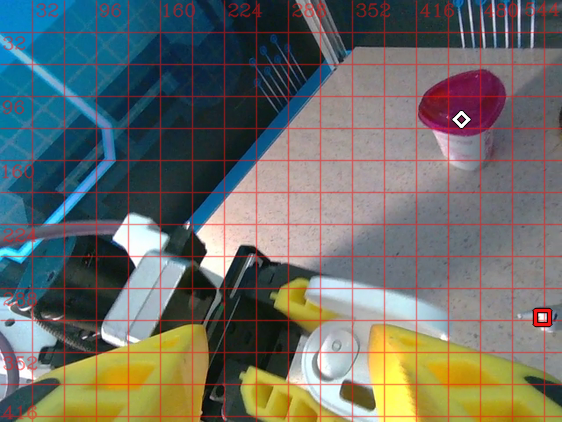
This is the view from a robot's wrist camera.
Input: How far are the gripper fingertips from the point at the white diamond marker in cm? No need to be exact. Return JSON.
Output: {"estimate_cm": 40}
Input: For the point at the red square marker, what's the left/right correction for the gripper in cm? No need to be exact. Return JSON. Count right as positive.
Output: {"right_cm": 26}
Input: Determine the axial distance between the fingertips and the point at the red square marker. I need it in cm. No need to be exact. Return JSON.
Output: {"estimate_cm": 19}
